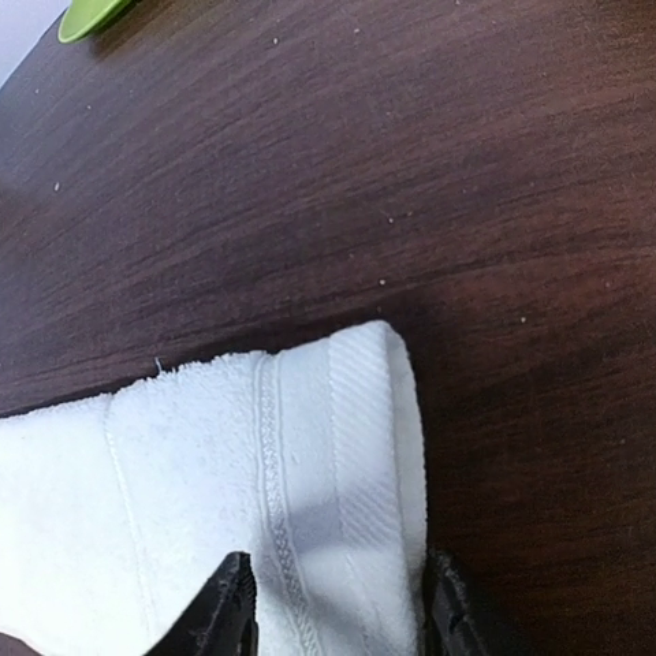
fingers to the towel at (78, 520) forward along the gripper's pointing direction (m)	0.04
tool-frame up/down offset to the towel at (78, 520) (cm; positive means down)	4
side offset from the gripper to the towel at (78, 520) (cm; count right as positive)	-10
